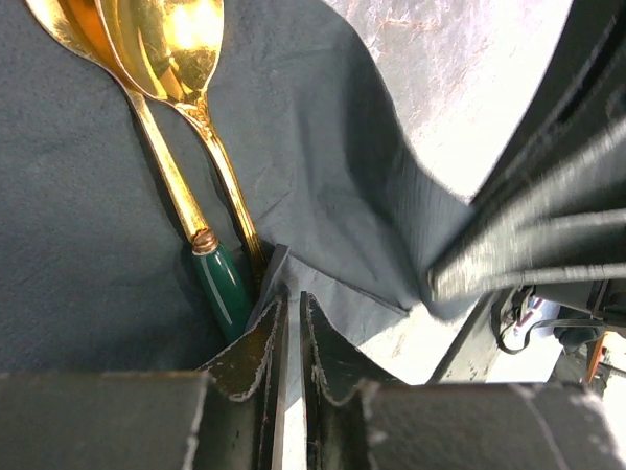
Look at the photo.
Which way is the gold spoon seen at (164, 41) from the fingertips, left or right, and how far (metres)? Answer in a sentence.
The off-center distance of the gold spoon seen at (164, 41) from the gripper centerline is 0.031 metres to the left.

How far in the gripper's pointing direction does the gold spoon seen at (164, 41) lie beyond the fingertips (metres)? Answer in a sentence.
Projected onto the approach axis, the distance from the fingertips to the gold spoon seen at (164, 41) comes to 0.022 metres.

